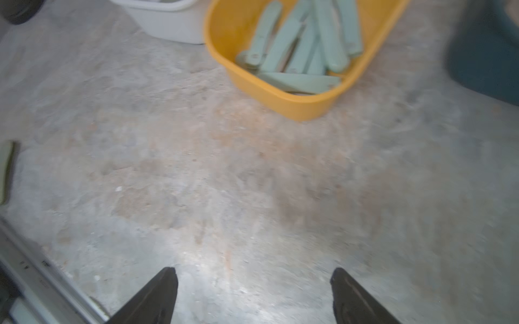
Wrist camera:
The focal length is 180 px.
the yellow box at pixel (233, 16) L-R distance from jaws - 1.0 inches to the left
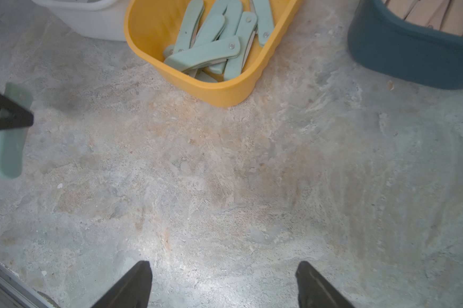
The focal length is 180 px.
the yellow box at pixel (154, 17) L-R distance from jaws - 3.5 inches to the left
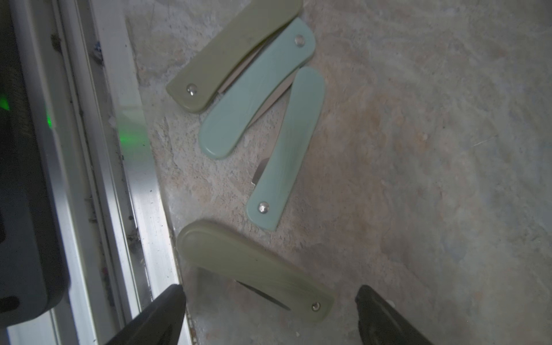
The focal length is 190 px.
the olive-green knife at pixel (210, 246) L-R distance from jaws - 1.3 inches to the left
